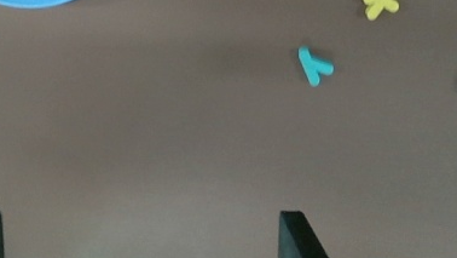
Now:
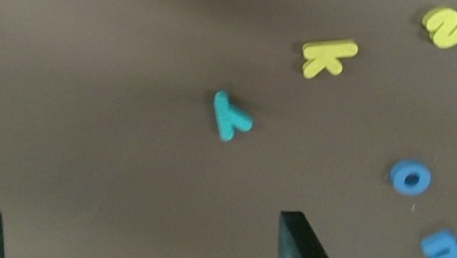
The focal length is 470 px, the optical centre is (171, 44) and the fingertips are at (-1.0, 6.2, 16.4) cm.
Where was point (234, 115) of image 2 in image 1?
[316, 63]
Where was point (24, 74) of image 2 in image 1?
[144, 68]
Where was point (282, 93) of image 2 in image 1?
[353, 37]
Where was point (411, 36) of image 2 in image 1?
out of view
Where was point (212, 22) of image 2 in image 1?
out of view
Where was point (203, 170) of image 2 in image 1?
[301, 114]
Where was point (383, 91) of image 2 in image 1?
[439, 16]
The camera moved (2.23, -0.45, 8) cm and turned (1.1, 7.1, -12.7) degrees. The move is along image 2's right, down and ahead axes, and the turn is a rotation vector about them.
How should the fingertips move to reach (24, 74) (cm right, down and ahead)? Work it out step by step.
Match in image 1: (144, 68)
Lens distortion: small
Corrected for the turn = (144, 68) rotated by (-1.1, -7.1, 12.7) degrees = (80, 64)
Parallax in x = 80 − 24 = 56 px
Pixels from centre = 80 − 171 = -91 px
Depth = (focal length × move right − pixels from centre × move ahead) ÷ parallax = (470 × 2.23 − (-91) × 8) ÷ 56 = (1048.1 − (-728)) ÷ 56 = 1776.1 ÷ 56 = 31.7 cm
Right of the camera = (x − centre x) × depth ÷ focal length = (24 − 171) × 31.7 ÷ 470 = -9.9 cm
Down from the camera = (y − centre y) × depth ÷ focal length = (74 − 44) × 31.7 ÷ 470 = 2.0 cm
From the fingertips = (right, down, depth) − fingertips = (-9.9, 2.0, 31.7) − (-1.0, 6.2, 16.4) = (-8.9, -4.2, 15.3) cm
Between the fingers? no
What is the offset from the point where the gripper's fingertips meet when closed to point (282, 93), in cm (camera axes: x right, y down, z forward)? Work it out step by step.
Match in image 1: (353, 37)
Lens distortion: small
Corrected for the turn = (353, 37) rotated by (-1.1, -7.1, 12.7) degrees = (286, 78)
Parallax in y = 78 − 93 = -15 px
Pixels from centre = 78 − 44 = 34 px
Depth = (focal length × move down − pixels from centre × move ahead) ÷ parallax = (470 × (-0.45) − 34 × 8) ÷ (-15) = (-211.5 − 272) ÷ (-15) = -483.5 ÷ (-15) = 32.2 cm
Right of the camera = (x − centre x) × depth ÷ focal length = (282 − 171) × 32.2 ÷ 470 = 7.6 cm
Down from the camera = (y − centre y) × depth ÷ focal length = (93 − 44) × 32.2 ÷ 470 = 3.4 cm
From the fingertips = (right, down, depth) − fingertips = (7.6, 3.4, 32.2) − (-1.0, 6.2, 16.4) = (8.6, -2.8, 15.8) cm
Between the fingers? no
